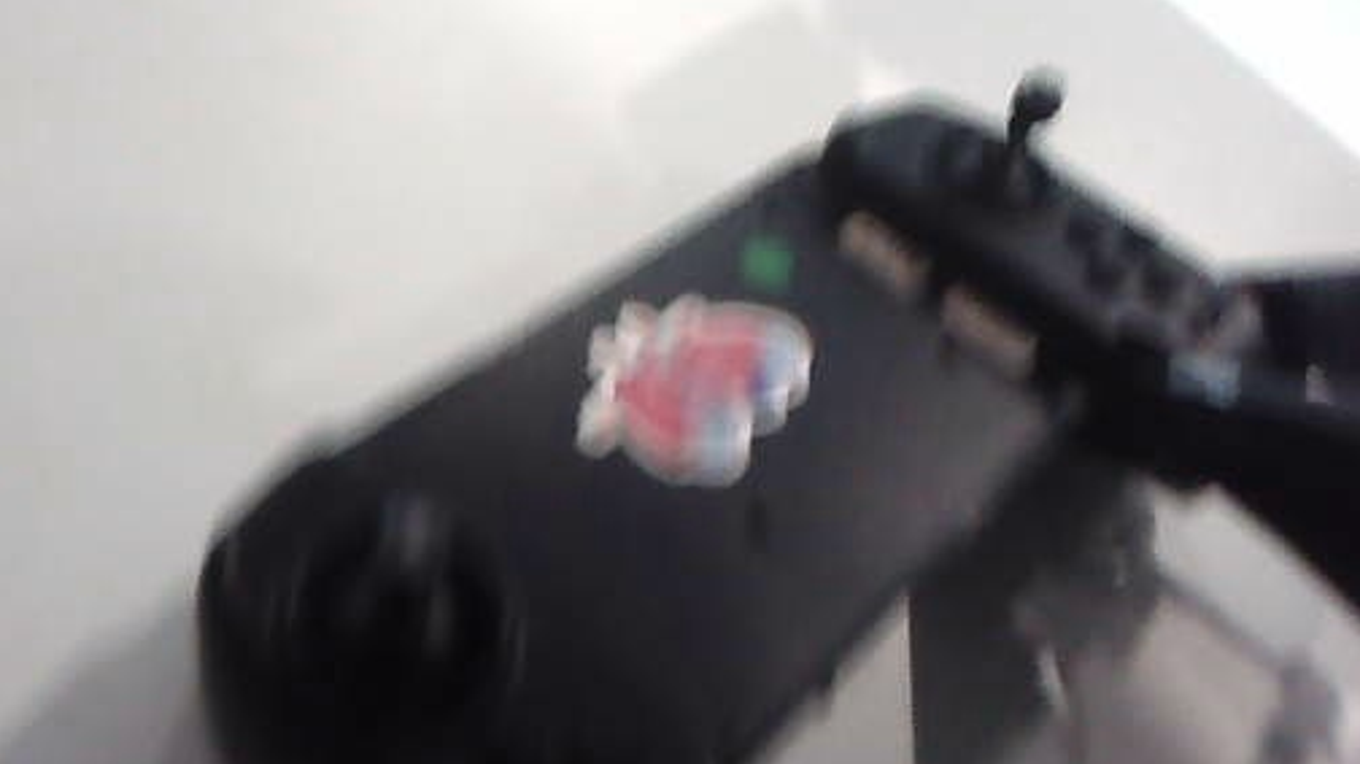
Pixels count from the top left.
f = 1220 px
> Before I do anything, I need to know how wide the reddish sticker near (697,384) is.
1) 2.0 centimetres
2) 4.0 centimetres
2
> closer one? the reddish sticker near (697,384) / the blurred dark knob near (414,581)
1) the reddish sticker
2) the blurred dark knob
2
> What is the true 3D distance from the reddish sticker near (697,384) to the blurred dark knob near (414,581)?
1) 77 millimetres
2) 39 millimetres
1
